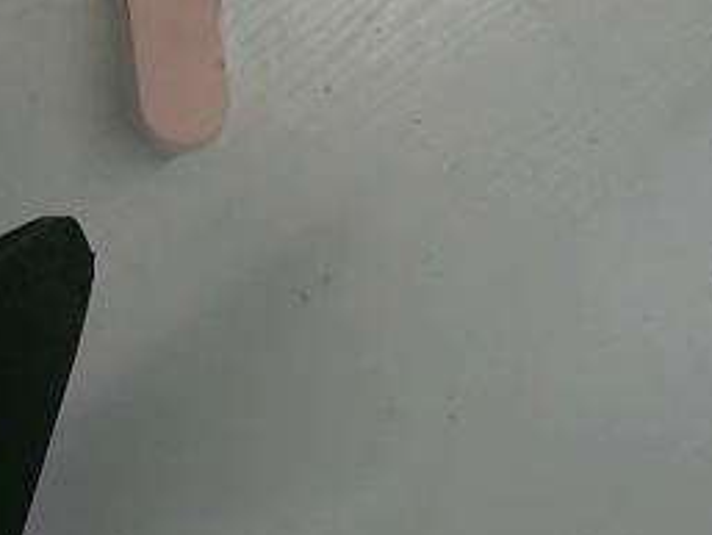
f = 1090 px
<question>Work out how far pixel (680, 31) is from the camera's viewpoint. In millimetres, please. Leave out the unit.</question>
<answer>328</answer>
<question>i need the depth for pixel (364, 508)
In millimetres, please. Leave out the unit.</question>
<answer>334</answer>
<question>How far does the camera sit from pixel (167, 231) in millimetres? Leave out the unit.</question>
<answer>311</answer>
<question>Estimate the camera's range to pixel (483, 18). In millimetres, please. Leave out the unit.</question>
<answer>317</answer>
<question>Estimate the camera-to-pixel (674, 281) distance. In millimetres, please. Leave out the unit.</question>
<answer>341</answer>
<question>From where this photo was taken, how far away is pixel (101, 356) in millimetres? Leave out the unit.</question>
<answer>314</answer>
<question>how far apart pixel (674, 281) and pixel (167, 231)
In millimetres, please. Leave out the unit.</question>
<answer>157</answer>
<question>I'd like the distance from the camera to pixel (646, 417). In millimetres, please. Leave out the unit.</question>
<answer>346</answer>
